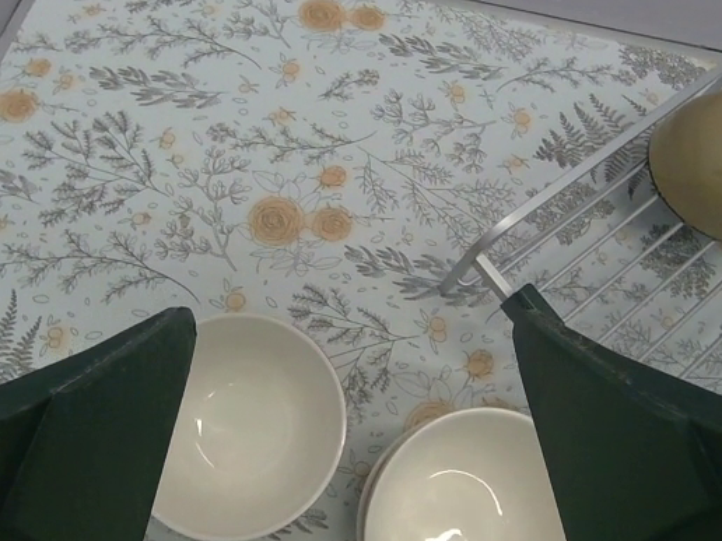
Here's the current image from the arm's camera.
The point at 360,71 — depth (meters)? 0.45 m
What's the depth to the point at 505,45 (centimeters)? 48 cm
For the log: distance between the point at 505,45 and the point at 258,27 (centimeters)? 22 cm
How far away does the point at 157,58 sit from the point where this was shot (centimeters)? 44 cm
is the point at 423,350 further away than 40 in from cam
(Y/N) N
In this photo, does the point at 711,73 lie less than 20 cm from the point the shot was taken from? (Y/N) N
